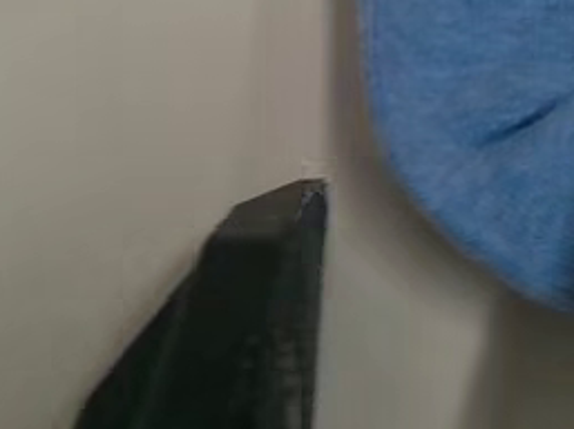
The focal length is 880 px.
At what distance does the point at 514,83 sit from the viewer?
0.341 ft

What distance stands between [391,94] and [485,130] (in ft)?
0.038

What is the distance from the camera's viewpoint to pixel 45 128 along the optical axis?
0.348ft

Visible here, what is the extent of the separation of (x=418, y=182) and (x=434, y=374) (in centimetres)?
2.2

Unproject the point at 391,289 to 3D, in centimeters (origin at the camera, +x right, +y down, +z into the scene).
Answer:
(1.2, 0.9, 10.4)

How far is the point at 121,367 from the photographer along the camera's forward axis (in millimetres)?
71

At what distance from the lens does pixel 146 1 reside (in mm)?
115

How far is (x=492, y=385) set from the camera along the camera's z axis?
102mm

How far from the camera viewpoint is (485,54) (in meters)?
0.105

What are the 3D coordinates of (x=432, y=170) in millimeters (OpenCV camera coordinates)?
(17, -5, 100)

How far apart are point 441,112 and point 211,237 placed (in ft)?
0.111

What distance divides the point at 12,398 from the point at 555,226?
59 millimetres

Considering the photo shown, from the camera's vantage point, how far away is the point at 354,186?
4.27 inches

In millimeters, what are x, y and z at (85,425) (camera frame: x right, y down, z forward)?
(-14, 15, 67)

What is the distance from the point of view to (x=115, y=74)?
11.0 centimetres

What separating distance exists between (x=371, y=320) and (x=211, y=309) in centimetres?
3.5

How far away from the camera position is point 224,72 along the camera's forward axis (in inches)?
4.44
